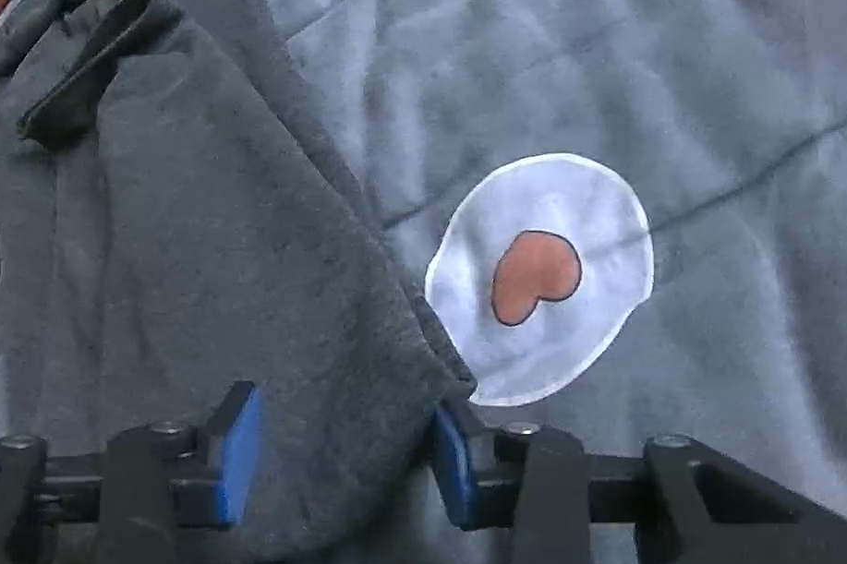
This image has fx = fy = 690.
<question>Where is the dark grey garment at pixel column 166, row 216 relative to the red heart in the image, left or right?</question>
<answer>left</answer>
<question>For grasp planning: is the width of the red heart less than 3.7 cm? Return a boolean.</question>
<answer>True</answer>
